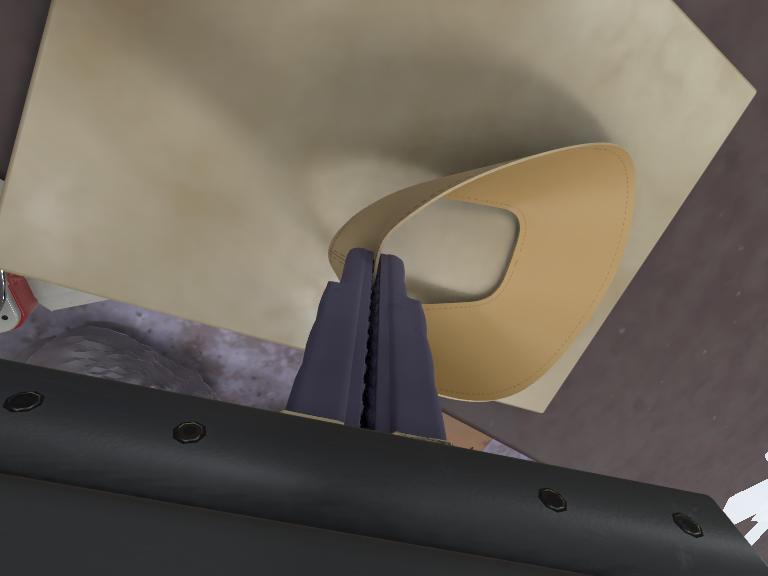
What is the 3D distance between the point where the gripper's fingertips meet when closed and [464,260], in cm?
12.9

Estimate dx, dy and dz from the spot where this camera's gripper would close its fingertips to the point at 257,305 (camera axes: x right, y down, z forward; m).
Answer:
(-0.074, 0.017, 0.077)

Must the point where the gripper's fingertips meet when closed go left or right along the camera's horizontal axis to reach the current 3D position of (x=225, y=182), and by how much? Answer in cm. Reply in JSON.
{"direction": "left", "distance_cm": 8.2}

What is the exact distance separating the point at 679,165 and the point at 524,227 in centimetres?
14.0

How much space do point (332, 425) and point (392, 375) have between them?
0.128 ft

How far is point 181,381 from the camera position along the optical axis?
0.97 m

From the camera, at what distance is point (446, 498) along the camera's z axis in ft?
0.23

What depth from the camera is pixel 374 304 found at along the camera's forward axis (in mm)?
173

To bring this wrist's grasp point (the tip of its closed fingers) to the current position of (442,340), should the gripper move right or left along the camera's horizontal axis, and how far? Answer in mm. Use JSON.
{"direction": "right", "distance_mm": 45}

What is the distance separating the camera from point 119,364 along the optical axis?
0.87m

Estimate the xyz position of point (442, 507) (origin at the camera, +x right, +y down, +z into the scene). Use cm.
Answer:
(0.9, 3.3, 6.7)

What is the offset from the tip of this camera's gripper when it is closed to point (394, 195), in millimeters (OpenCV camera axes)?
(11, -41, 21)

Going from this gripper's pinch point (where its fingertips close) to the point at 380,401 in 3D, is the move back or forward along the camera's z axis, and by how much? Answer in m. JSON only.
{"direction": "back", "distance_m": 0.103}

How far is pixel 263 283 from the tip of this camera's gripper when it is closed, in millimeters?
100

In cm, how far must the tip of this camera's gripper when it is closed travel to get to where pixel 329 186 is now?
8.6

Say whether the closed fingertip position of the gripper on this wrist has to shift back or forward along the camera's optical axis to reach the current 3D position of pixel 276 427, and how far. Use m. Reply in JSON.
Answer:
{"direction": "back", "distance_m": 0.134}

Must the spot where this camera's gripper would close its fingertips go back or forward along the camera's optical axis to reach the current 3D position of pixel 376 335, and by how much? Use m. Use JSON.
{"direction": "back", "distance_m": 0.071}

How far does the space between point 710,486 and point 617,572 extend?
2.348ft

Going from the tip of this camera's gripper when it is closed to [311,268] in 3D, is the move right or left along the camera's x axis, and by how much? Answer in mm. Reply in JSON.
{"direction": "left", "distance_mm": 40}

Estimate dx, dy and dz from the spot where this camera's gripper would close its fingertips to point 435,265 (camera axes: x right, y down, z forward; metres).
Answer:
(0.042, -0.010, 0.106)
